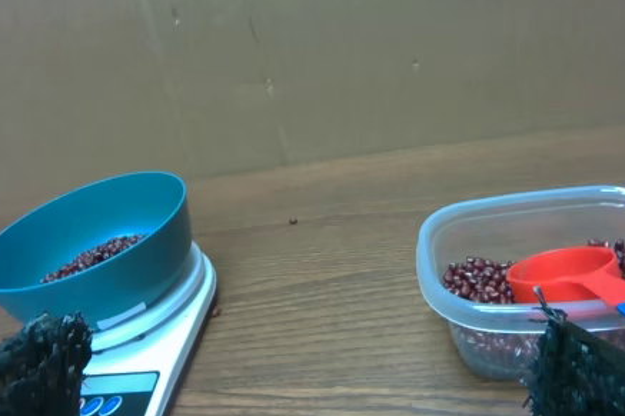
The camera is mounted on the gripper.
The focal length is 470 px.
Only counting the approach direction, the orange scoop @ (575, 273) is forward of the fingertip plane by 154 millimetres.
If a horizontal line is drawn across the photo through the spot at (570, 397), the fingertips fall above it.
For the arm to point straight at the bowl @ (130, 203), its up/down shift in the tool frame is 145 millimetres down.
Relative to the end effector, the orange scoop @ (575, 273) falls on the right.
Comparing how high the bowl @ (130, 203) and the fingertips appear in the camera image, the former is higher.
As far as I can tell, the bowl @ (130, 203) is 452 millimetres from the camera.
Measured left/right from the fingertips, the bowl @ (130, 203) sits 184 millimetres left.
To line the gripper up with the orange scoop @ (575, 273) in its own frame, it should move 153 millimetres right and 98 millimetres down.
